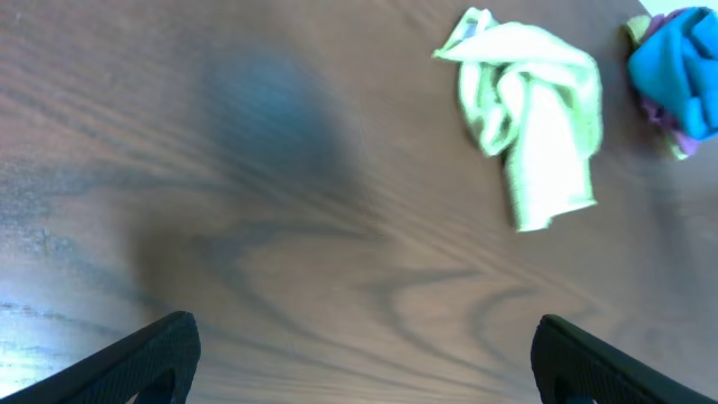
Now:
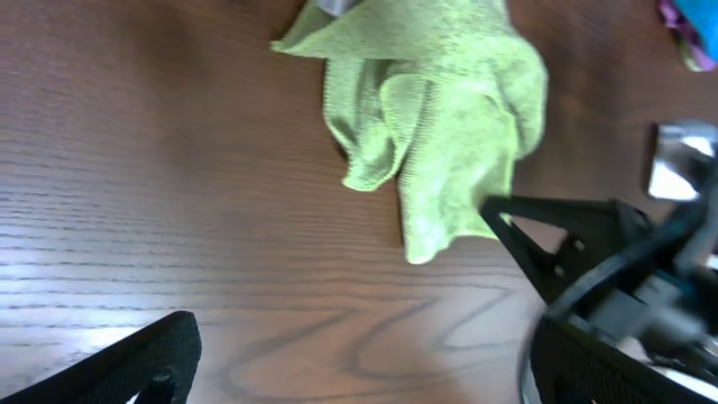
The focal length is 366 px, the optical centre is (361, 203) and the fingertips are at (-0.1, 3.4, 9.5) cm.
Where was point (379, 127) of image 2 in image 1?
[499, 107]
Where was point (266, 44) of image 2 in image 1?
[430, 53]
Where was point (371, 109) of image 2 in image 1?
[491, 100]
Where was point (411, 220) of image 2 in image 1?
[522, 190]
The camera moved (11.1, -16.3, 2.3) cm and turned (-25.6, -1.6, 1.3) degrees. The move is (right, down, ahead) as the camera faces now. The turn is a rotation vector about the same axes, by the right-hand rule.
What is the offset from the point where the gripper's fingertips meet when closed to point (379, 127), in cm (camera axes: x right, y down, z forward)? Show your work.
Same point in image 1: (499, 107)
Lens distortion: small
Without the rotation = (499, 107) rotated by (25.6, 1.6, -1.3) degrees = (546, -115)
Disparity in y = -115 - 127 = -242 px
Pixels from centre = -115 - 203 = -318 px
Depth = (focal length * move down - pixels from centre * move ahead) / disparity = (366 * (-16.3) - (-318) * 2.3) / (-242) = (-5965.8 - (-731.4)) / (-242) = -5234.4 / (-242) = 21.6 cm
Right of the camera = (x - centre x) * depth / focal length = (379 - 361) * 21.6 / 366 = 1.1 cm
Down from the camera = (y - centre y) * depth / focal length = (127 - 203) * 21.6 / 366 = -4.5 cm
Offset = (right, down, depth) - fingertips = (1.1, -4.5, 21.6) - (-0.1, 3.4, 9.5) = (1.2, -7.9, 12.1) cm
Between the fingers? no
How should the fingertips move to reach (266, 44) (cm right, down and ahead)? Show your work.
Same point in image 1: (430, 53)
Lens distortion: small
Without the rotation = (430, 53) rotated by (25.6, 1.6, -1.3) degrees = (462, -207)
Disparity in y = -207 - 44 = -251 px
Pixels from centre = -207 - 203 = -410 px
Depth = (focal length * move down - pixels from centre * move ahead) / disparity = (366 * (-16.3) - (-410) * 2.3) / (-251) = (-5965.8 - (-943)) / (-251) = -5022.8 / (-251) = 20.0 cm
Right of the camera ~ -5.3 cm
Down from the camera ~ -8.8 cm
Offset = (right, down, depth) - fingertips = (-5.3, -8.8, 20.0) - (-0.1, 3.4, 9.5) = (-5.2, -12.2, 10.5) cm
Between the fingers? no
